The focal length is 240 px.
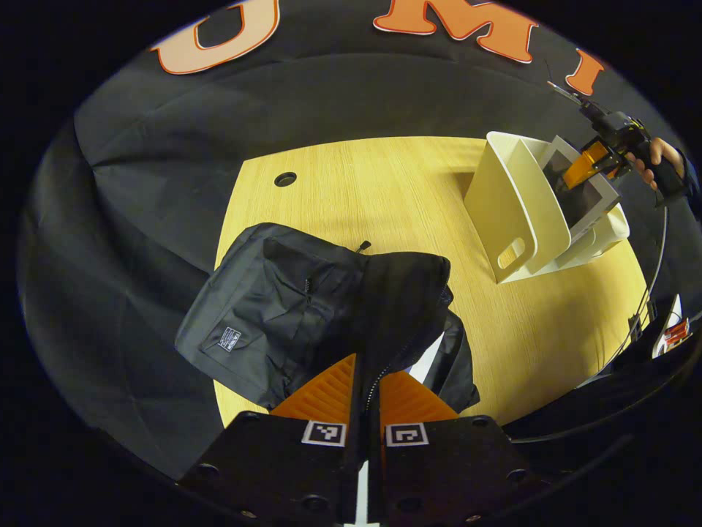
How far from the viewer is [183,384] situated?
0.48 meters

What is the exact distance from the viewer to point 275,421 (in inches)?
2.58

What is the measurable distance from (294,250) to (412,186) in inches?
12.15

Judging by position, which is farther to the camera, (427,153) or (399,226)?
(427,153)

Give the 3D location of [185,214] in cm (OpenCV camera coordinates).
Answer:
(-54.6, -18.5, 61.5)

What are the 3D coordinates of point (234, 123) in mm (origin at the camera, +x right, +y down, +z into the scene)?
(-290, -389, 423)

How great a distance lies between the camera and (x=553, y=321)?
0.32 m

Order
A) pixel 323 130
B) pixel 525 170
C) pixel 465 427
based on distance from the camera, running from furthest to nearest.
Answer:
pixel 323 130 > pixel 525 170 > pixel 465 427

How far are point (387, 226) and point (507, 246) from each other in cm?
22.4

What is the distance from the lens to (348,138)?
1.842 feet

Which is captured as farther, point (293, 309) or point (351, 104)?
point (351, 104)

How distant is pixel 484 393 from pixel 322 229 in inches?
17.68

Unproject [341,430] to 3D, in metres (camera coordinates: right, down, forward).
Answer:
(-0.005, 0.067, 0.063)

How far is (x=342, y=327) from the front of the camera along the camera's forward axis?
12.50 inches

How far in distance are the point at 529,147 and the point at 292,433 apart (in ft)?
1.81

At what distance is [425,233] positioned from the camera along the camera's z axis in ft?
1.40

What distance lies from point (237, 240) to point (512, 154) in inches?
21.63

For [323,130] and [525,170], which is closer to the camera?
[525,170]

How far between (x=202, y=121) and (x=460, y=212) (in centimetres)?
65.6

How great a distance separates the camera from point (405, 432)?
6.0cm

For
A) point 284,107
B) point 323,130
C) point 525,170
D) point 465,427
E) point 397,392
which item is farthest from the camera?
point 323,130

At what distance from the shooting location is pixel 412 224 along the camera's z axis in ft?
1.43

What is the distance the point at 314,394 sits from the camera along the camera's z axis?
0.09 metres
